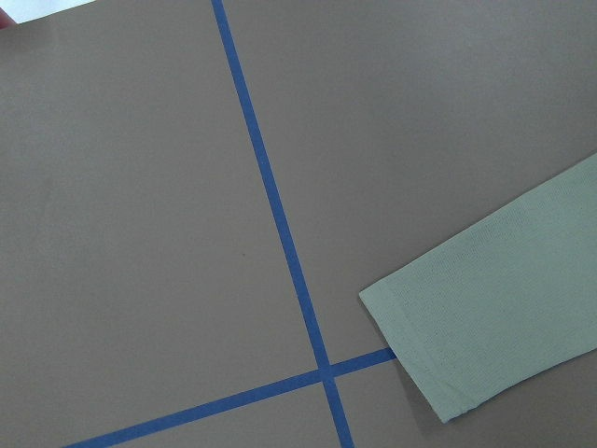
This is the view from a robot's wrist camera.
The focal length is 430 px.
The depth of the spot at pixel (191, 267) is 37.4 cm.
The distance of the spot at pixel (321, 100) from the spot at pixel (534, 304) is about 25.4 cm.
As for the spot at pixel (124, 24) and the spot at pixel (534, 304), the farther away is the spot at pixel (124, 24).
